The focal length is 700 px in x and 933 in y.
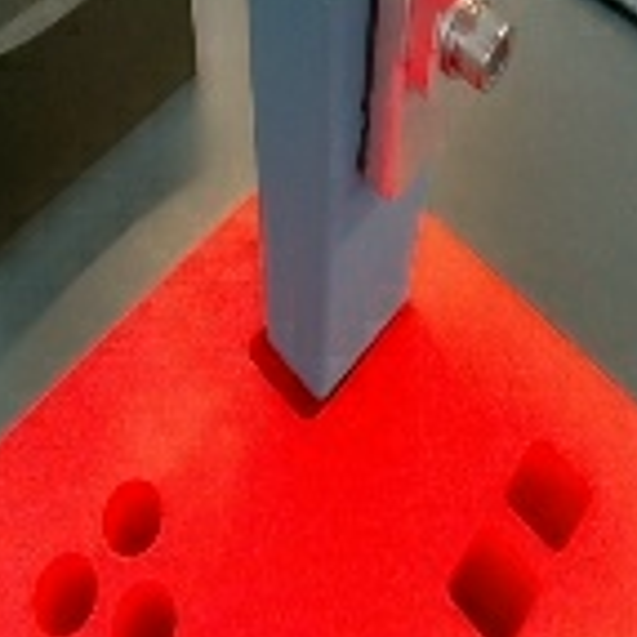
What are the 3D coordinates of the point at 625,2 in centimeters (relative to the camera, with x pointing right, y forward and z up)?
(15.4, 34.0, 11.9)

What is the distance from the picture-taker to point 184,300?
20.4 cm

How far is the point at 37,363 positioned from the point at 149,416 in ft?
0.28

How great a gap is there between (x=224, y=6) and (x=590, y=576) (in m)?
0.26

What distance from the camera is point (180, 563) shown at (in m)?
0.17

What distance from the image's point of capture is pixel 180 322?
20.0 cm

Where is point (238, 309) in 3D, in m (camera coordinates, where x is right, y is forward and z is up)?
(-0.023, 0.203, 0.002)

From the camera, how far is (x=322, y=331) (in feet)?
0.58

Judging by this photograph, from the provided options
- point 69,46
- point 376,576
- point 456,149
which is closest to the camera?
point 376,576

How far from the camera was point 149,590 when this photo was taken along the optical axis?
0.558ft

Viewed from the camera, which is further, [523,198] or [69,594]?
[523,198]

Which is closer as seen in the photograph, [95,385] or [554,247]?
[95,385]

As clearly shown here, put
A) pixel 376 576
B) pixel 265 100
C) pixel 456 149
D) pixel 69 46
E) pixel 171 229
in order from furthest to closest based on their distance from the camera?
pixel 456 149
pixel 171 229
pixel 69 46
pixel 376 576
pixel 265 100

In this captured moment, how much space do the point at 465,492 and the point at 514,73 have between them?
0.19 meters

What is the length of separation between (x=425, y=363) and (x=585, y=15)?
21.7cm

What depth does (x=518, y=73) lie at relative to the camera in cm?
32.3

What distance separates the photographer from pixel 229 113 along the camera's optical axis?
0.31 metres

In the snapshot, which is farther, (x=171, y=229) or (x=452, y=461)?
(x=171, y=229)

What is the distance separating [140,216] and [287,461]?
0.13 meters

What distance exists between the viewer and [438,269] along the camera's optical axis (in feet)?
0.69

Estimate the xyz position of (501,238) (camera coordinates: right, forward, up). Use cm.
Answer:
(7.4, 28.1, 2.5)

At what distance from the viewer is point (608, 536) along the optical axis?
17.8 cm
